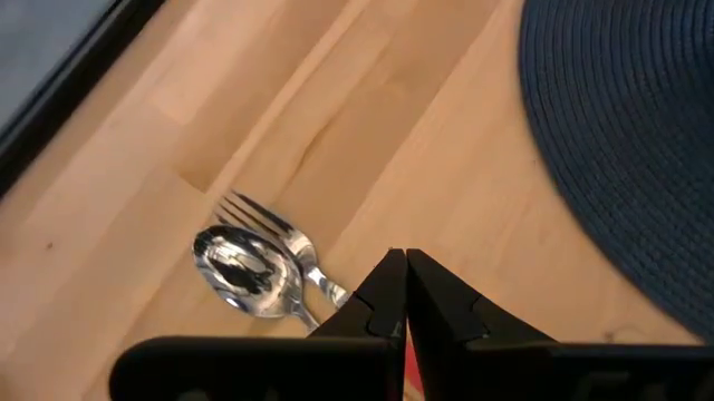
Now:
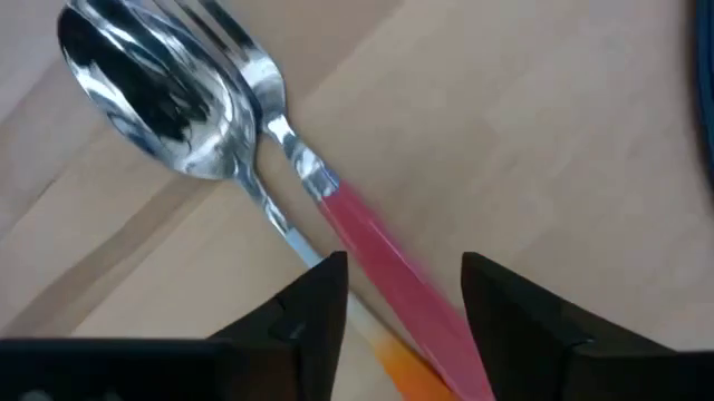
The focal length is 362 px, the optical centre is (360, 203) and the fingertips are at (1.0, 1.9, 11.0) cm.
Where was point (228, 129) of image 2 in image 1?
[285, 282]
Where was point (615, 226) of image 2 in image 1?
[544, 290]
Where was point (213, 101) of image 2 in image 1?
[275, 269]
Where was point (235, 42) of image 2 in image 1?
[283, 230]
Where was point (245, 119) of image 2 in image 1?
[294, 274]
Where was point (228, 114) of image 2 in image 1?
[284, 273]
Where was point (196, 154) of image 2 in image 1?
[268, 302]
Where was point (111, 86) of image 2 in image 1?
[217, 271]
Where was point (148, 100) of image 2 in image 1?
[240, 276]
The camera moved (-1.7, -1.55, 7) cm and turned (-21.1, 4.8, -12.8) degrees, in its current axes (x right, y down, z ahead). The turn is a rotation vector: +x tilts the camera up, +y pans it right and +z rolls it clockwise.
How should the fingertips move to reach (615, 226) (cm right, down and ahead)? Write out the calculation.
In image 1: (544, 290)
Lens distortion: small
Without the rotation = (544, 290) rotated by (21.1, -4.8, 12.8) degrees = (494, 188)
Shift in x = 494 - 615 = -121 px
Pixels from centre = 494 - 360 = 134 px
Depth = (focal length × move right - pixels from centre × move ahead) / shift = (362 × (-1.7) - 134 × 7) / (-121) = (-615.4 - 938) / (-121) = -1553.4 / (-121) = 12.8 cm
Right of the camera = (x - centre x) × depth / focal length = (615 - 360) × 12.8 / 362 = 9.0 cm
Down from the camera = (y - centre y) × depth / focal length = (226 - 203) × 12.8 / 362 = 0.8 cm
From the fingertips = (right, down, depth) - fingertips = (9.0, 0.8, 12.8) - (1.0, 1.9, 11.0) = (8.0, -1.1, 1.8) cm
Would the fingertips close on that exact spot? no
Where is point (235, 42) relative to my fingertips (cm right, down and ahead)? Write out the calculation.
In image 1: (283, 230)
Lens distortion: small
Without the rotation = (283, 230) rotated by (21.1, -4.8, 12.8) degrees = (257, 70)
Shift in y = 70 - 42 = 28 px
Pixels from centre = 70 - 203 = -133 px
Depth = (focal length × move down - pixels from centre × move ahead) / shift = (362 × (-1.55) - (-133) × 7) / 28 = (-561.1 - (-931)) / 28 = 369.9 / 28 = 13.2 cm
Right of the camera = (x - centre x) × depth / focal length = (235 - 360) × 13.2 / 362 = -4.6 cm
Down from the camera = (y - centre y) × depth / focal length = (42 - 203) × 13.2 / 362 = -5.9 cm
From the fingertips = (right, down, depth) - fingertips = (-4.6, -5.9, 13.2) - (1.0, 1.9, 11.0) = (-5.6, -7.8, 2.2) cm
Would the fingertips close on that exact spot? no
